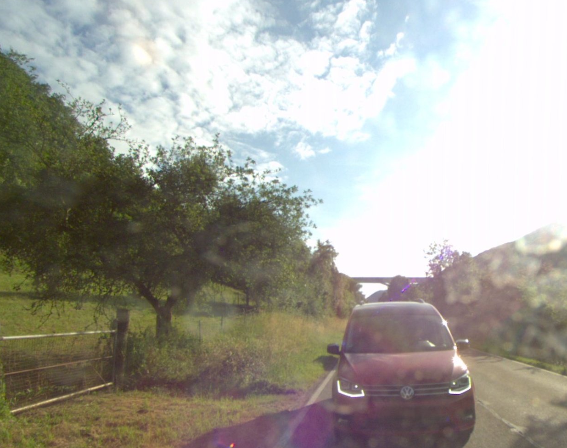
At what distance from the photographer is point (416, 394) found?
4271 millimetres

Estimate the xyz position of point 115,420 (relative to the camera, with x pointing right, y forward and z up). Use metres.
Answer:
(-2.67, 6.88, -3.17)

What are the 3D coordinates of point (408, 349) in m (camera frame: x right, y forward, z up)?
(2.04, 6.33, -1.99)

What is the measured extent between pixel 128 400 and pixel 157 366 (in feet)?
5.45

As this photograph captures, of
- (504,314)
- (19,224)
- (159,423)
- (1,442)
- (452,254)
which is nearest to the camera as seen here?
(1,442)

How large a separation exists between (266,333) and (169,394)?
10450 millimetres

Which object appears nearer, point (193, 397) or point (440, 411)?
point (440, 411)

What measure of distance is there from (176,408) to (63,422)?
1.86 m

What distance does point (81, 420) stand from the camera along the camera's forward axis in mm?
6851

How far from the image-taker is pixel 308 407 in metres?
7.48

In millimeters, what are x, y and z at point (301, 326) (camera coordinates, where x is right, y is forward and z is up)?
(1062, 23371, -5741)

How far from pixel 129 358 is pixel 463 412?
729 centimetres

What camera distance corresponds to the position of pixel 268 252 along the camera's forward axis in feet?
40.6

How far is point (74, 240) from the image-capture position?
13042 mm

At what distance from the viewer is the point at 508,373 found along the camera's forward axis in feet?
33.7

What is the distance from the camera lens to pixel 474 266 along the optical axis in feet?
188

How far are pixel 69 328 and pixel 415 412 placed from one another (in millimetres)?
17338

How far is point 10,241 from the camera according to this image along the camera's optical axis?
480 inches

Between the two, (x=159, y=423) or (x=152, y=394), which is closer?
(x=159, y=423)

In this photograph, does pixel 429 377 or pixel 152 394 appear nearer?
pixel 429 377

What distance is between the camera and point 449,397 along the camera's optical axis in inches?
170

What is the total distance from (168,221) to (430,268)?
49021mm

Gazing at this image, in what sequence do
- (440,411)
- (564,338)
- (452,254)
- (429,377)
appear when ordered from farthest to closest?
1. (452,254)
2. (564,338)
3. (429,377)
4. (440,411)
